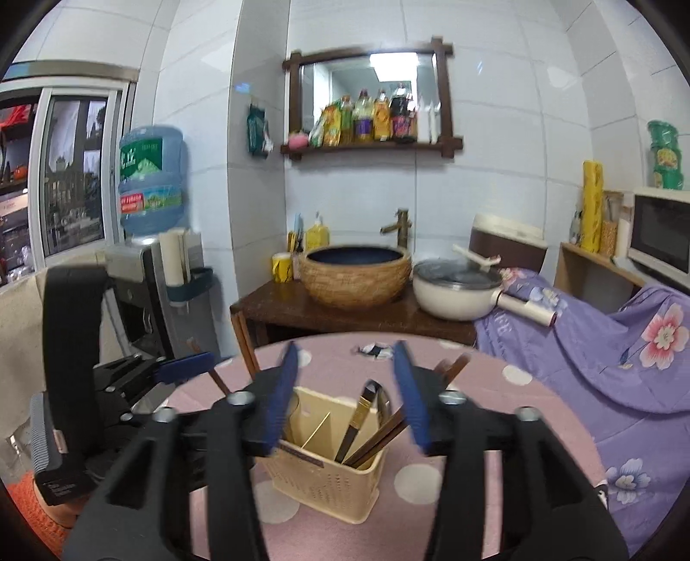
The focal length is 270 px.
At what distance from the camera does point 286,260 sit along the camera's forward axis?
1.102 metres

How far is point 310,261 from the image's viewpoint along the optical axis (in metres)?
0.864

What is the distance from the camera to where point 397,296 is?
88.1cm

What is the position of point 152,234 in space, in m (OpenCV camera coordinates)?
(-0.681, -0.155, 0.757)

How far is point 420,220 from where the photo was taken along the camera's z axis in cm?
107.0

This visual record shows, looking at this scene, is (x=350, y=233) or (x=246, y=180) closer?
(x=246, y=180)

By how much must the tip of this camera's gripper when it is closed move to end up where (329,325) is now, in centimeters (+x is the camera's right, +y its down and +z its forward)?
(-4.5, 10.1, 63.8)

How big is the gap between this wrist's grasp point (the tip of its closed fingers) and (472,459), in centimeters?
8.5

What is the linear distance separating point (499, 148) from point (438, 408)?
1.170 m

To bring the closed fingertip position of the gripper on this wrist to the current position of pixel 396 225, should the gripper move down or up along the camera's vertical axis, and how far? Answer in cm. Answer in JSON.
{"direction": "up", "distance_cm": 24.0}

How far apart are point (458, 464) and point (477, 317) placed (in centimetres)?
73.3

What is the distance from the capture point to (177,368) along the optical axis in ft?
0.563

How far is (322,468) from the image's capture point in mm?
184

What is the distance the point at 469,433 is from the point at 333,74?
1357 mm

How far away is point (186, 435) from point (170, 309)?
0.896 metres

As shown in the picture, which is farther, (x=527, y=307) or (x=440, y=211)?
(x=440, y=211)

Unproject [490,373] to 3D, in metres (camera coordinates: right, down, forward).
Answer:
(0.310, 0.202, 0.477)

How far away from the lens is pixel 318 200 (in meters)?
1.165

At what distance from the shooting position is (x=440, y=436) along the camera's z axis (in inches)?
2.58

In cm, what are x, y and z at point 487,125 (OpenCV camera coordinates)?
(60.0, -64.1, 86.2)

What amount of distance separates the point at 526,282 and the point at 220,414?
0.840 m

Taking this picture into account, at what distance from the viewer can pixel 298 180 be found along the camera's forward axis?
3.804ft

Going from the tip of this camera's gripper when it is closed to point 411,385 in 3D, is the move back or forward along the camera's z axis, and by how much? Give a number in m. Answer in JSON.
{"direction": "back", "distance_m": 0.037}

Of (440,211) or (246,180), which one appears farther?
(440,211)

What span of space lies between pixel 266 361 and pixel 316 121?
95.5cm
